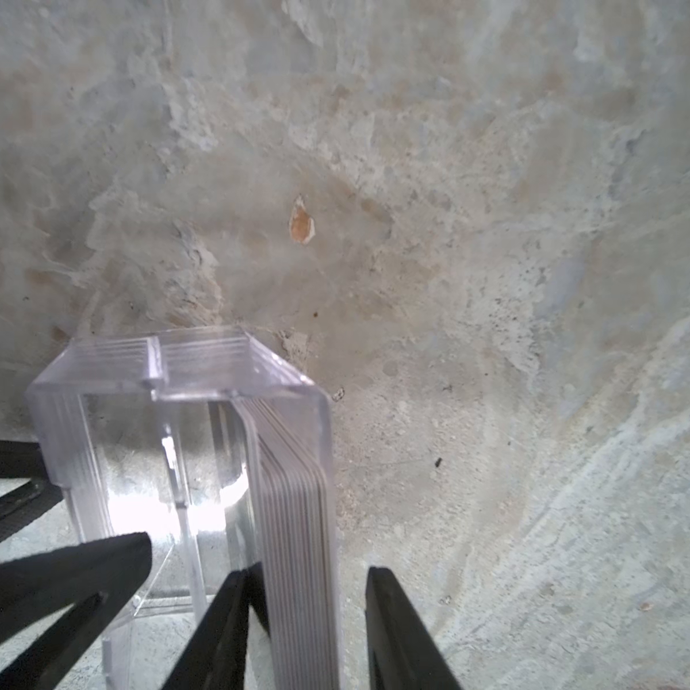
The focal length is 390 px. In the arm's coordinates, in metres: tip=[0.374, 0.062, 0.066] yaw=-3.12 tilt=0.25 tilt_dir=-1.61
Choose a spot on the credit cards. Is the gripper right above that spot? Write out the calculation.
Credit cards: at (294, 525)
Going straight down, the gripper lands at: (303, 594)
Offset right in the picture ≈ -0.002 m
Offset up in the picture ≈ 0.030 m
Picture right, in the arm's axes = (cos(yaw), sin(yaw)) = (cos(-3.12), sin(-3.12)) = (-1.000, -0.022)
Picture up, in the arm's axes = (-sin(yaw), cos(yaw)) = (0.022, -1.000)
Move = offset right × picture right + offset up × picture up = -0.002 × (-1.000, -0.022) + 0.030 × (0.022, -1.000) = (0.003, -0.030) m
New position = tip + move = (0.374, 0.062) + (0.003, -0.030) = (0.377, 0.032) m
Length of the move = √(0.003² + (-0.030)²) = 0.030 m
Lined up (within 0.02 m)? 0.030 ≥ 0.02, so no
